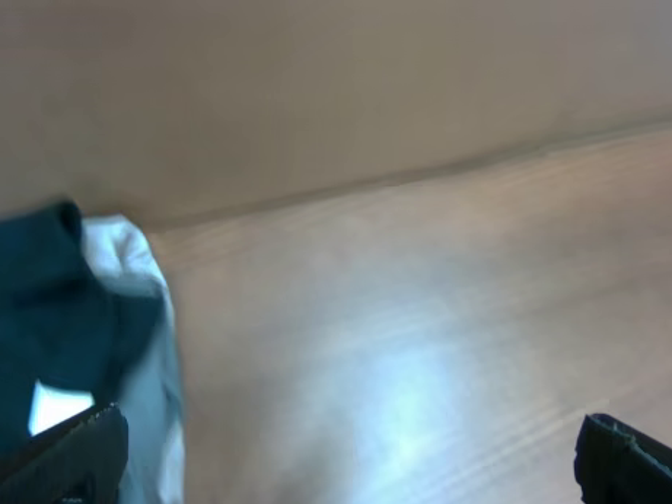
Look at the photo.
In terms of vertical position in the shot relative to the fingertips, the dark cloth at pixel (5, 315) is further up.
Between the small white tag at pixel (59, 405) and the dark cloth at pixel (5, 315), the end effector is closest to the small white tag.
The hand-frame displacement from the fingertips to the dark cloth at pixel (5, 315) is 7.9 inches to the left, 2.9 inches down and 6.3 inches forward.
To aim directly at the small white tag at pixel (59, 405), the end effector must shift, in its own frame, down.
